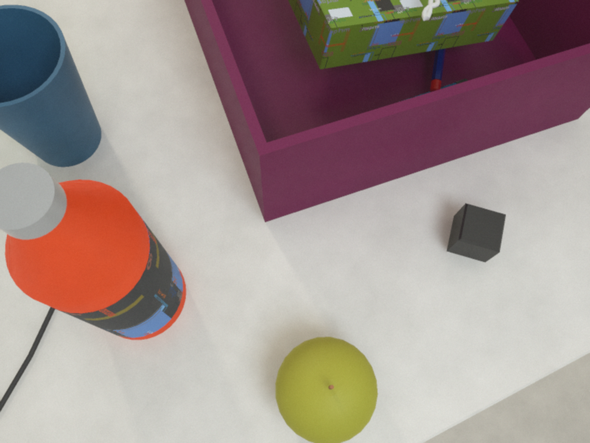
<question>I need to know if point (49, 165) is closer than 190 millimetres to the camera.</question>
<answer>No</answer>
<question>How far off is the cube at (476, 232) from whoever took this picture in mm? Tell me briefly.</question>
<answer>I'd say 391 millimetres.</answer>
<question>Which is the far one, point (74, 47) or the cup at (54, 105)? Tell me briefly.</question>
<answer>Point (74, 47).</answer>
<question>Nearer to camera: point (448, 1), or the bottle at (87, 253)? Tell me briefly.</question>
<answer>Closer: the bottle at (87, 253)</answer>
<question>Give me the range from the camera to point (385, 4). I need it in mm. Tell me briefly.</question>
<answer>384 millimetres, roughly.</answer>
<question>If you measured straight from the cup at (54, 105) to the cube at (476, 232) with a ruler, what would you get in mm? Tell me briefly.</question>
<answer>It's about 319 millimetres.</answer>
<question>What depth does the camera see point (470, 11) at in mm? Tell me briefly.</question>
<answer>The depth is 401 millimetres.</answer>
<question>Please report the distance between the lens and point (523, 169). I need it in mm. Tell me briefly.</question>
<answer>The camera is 447 millimetres from point (523, 169).</answer>
